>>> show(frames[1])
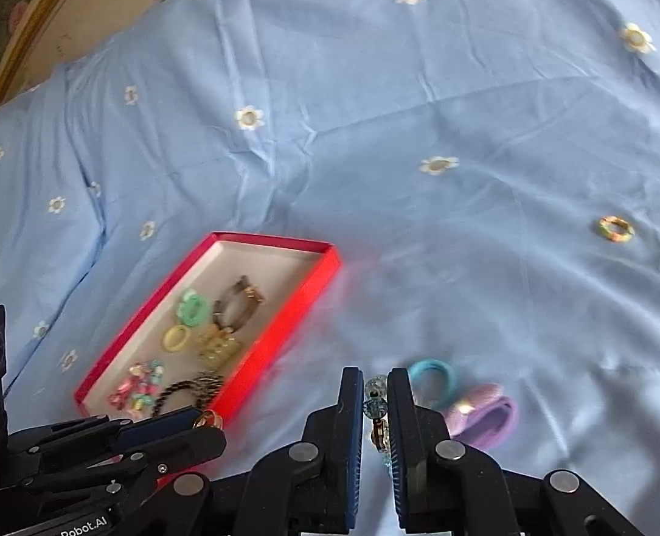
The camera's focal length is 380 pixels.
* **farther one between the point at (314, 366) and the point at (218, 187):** the point at (218, 187)
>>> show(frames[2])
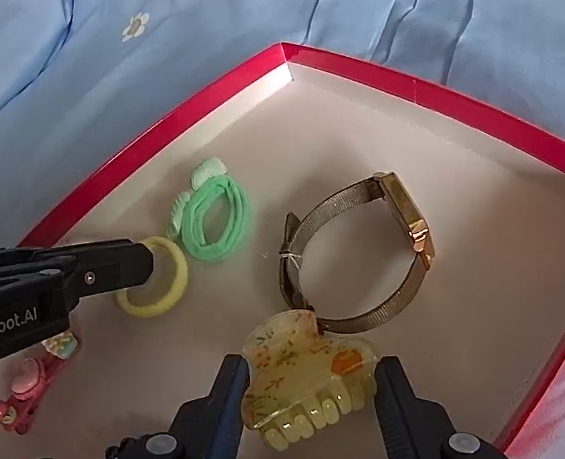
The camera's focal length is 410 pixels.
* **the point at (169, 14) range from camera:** 421 millimetres
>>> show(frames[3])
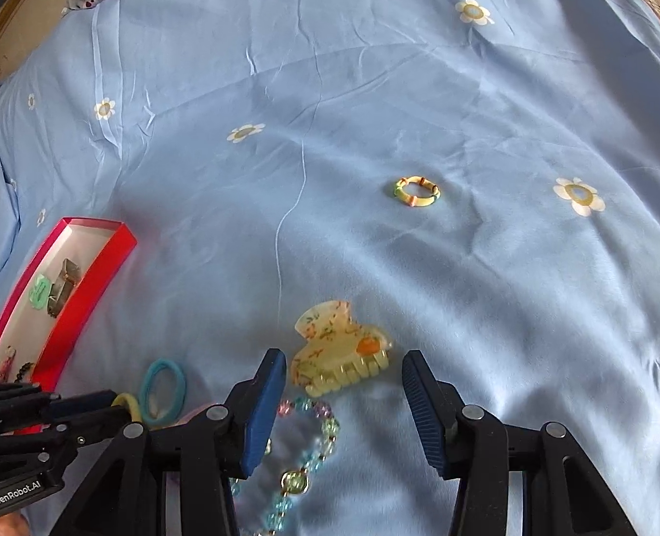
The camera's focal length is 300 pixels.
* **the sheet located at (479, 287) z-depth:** 125 millimetres
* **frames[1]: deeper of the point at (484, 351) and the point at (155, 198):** the point at (155, 198)
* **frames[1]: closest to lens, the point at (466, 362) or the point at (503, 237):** the point at (466, 362)
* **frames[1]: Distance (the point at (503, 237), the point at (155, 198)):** 678 millimetres
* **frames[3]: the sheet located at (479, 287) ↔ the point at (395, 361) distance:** 52 millimetres
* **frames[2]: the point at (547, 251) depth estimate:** 133 millimetres
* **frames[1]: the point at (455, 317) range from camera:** 256 millimetres
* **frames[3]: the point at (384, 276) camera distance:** 143 millimetres
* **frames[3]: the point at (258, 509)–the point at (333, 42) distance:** 443 millimetres
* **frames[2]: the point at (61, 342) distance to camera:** 162 millimetres
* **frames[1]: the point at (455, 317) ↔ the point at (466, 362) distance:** 39 millimetres
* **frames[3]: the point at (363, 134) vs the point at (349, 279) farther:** the point at (363, 134)
